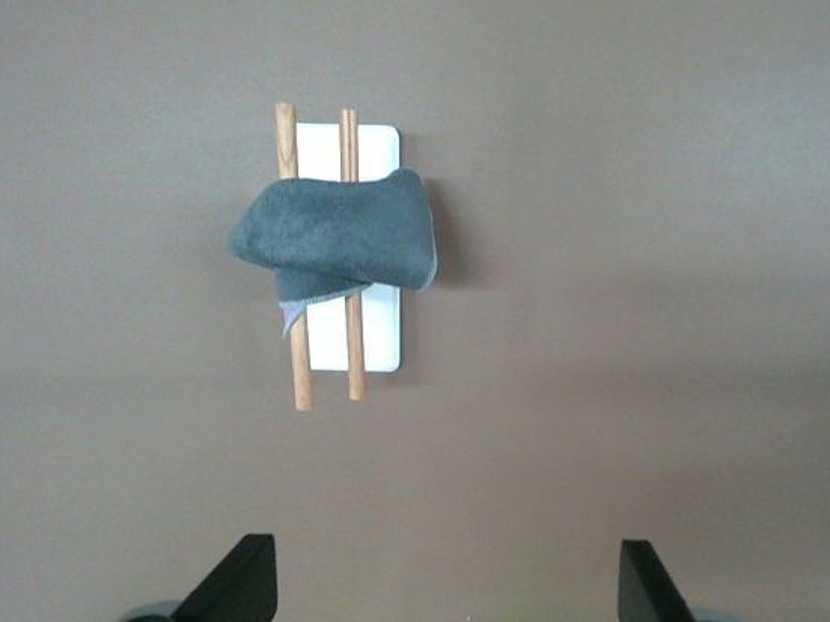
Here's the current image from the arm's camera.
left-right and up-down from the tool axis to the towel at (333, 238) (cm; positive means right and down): -10.6, -12.3
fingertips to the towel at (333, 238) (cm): 33.3
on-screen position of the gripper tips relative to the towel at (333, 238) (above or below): below
